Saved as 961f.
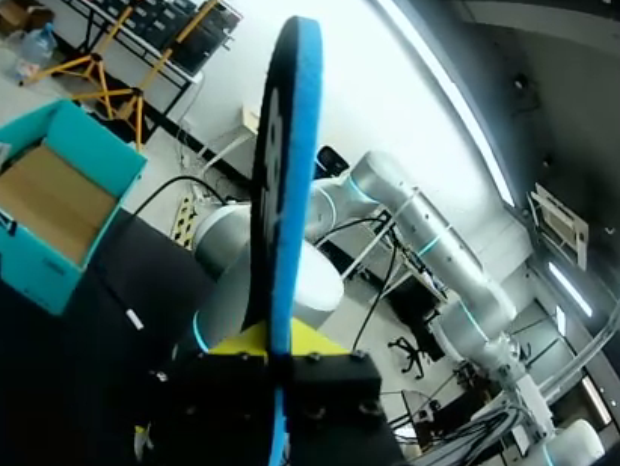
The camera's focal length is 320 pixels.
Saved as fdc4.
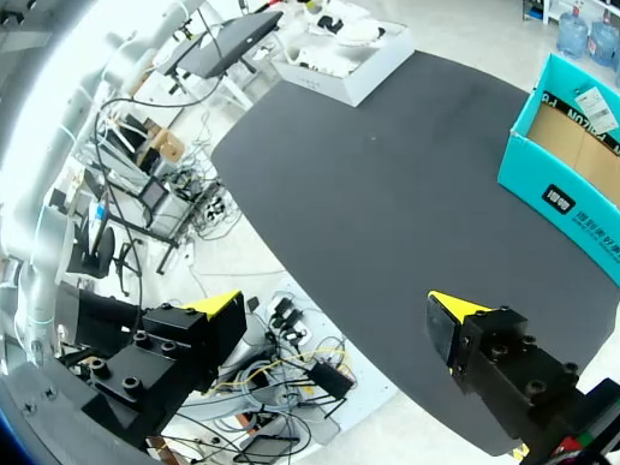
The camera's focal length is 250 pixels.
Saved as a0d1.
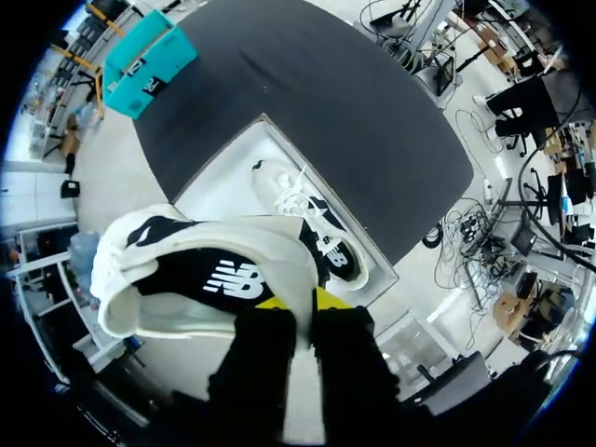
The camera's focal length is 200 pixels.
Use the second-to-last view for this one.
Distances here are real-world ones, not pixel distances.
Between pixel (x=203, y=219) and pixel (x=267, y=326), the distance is 4 ft.
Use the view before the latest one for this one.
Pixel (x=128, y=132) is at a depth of 11 ft.
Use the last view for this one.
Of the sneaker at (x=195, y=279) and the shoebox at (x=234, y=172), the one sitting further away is the shoebox.
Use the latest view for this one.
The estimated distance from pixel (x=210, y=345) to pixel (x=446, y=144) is 6 ft.
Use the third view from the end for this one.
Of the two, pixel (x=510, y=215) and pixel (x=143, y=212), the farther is pixel (x=510, y=215).
